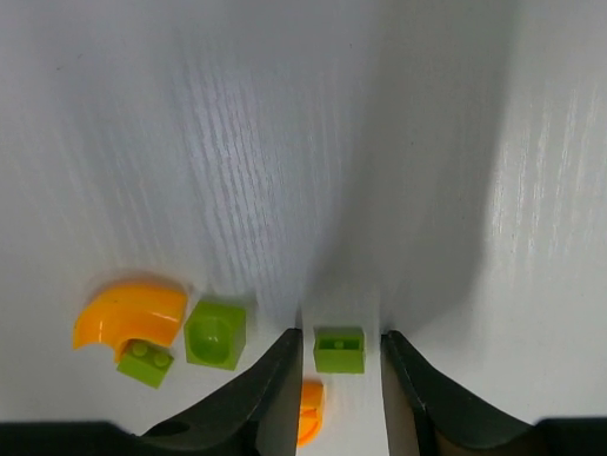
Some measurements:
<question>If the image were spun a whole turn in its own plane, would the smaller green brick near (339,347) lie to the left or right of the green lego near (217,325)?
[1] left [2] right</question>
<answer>2</answer>
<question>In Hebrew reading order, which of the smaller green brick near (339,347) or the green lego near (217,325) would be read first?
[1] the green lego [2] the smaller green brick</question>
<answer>2</answer>
